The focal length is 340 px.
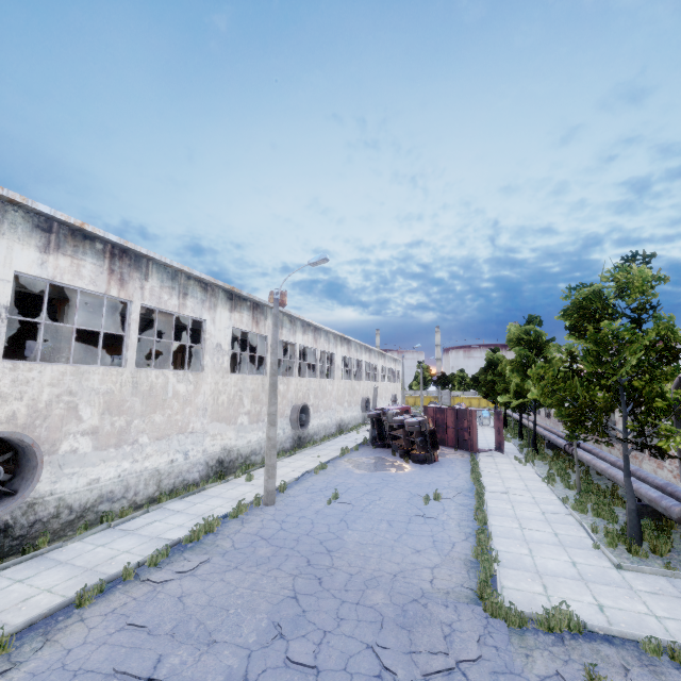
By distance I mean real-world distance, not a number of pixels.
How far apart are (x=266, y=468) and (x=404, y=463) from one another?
10.6m

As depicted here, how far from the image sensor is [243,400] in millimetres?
19656

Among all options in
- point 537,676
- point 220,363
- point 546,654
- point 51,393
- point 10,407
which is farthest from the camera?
point 220,363

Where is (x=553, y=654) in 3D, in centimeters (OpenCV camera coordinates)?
(387, 570, 618)

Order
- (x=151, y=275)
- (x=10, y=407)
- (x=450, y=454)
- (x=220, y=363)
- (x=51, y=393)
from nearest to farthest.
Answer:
(x=10, y=407)
(x=51, y=393)
(x=151, y=275)
(x=220, y=363)
(x=450, y=454)

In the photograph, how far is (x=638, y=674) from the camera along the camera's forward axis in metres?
5.70

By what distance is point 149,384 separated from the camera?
546 inches

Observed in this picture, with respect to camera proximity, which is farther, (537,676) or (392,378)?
(392,378)

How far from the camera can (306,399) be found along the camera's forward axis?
27.5m

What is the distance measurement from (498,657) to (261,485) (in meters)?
12.3

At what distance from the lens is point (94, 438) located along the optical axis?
1174 centimetres

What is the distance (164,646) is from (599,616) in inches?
346

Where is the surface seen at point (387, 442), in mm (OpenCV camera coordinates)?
(3637, 7806, 26156)

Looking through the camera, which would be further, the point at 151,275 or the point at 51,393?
the point at 151,275

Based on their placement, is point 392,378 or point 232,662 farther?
point 392,378

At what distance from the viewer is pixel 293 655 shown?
19.7ft

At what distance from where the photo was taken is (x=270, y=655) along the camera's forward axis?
6.09 metres

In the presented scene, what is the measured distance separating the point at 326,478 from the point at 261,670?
479 inches

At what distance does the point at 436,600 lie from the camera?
7711mm

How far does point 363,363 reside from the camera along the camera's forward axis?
4322cm

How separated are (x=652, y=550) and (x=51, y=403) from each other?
18551 millimetres

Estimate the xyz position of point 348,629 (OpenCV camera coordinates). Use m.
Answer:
(0.16, 5.75, 6.78)

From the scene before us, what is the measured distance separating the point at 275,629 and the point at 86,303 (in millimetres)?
14459
